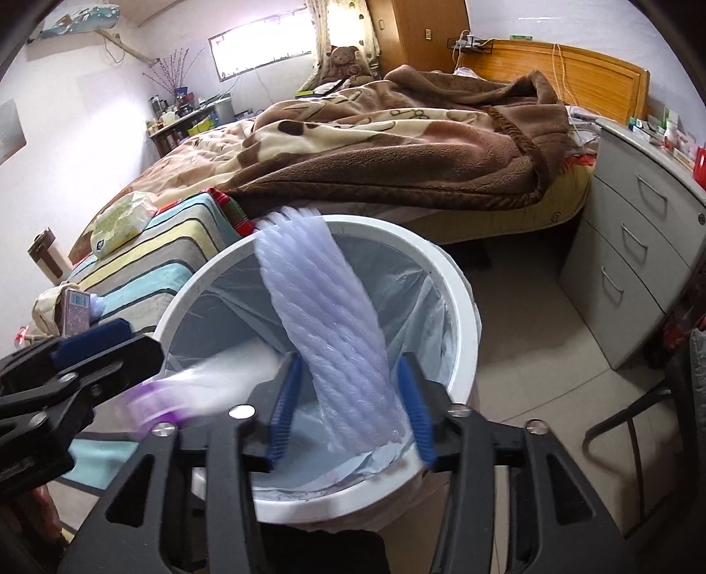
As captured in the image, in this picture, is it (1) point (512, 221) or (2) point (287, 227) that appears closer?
(2) point (287, 227)

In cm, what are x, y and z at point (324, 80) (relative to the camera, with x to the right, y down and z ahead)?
(-19.0, -184.6, 182.1)

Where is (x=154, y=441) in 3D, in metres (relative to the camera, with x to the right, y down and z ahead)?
(-0.055, 0.042, 0.054)

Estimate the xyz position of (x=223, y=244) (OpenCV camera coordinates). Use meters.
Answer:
(-0.191, -0.076, 0.390)

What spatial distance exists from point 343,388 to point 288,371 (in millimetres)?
24

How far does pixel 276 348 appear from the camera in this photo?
299 mm

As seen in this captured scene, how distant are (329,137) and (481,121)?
0.401m

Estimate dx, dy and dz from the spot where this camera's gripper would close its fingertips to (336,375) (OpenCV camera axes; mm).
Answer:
(-5, -3, -22)

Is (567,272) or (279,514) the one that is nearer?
(279,514)

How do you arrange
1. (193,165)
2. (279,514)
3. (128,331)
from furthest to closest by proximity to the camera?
(193,165) → (128,331) → (279,514)

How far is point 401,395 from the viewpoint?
105 mm

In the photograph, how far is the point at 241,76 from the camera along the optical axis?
177.6 centimetres

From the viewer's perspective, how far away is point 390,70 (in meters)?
1.649

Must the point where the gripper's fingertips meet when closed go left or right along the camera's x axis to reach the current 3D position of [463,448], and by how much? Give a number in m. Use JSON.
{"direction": "right", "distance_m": 0.030}

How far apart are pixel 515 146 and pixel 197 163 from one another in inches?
36.78

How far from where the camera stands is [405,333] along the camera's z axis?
22.1 cm

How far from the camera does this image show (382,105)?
0.784 metres

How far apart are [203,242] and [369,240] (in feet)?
0.767

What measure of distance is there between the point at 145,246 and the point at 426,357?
40.2 cm

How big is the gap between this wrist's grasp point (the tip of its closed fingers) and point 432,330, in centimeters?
8.4

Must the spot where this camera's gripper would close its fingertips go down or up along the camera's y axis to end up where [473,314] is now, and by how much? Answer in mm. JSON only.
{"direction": "up", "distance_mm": 24}

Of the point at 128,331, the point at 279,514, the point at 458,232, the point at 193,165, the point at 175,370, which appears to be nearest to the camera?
the point at 279,514

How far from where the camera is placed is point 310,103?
0.713 meters

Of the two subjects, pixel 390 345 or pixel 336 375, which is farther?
pixel 390 345

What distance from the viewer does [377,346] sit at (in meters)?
0.113

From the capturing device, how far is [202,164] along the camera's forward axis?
70.6cm

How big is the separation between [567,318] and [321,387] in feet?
2.834
